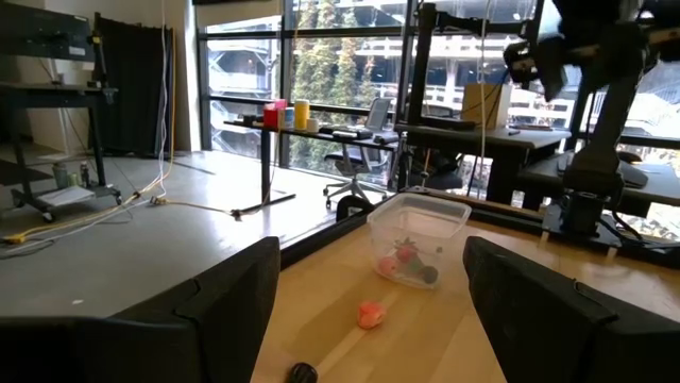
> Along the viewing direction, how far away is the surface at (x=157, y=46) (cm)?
386.0 centimeters
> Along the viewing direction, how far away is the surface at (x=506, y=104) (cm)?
120.3 centimeters
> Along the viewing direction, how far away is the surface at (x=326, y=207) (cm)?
310.4 centimeters
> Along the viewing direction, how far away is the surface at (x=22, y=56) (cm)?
241.7 centimeters
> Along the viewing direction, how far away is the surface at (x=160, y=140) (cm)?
402.5 centimeters
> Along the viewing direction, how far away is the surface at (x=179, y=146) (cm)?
445.7 centimeters
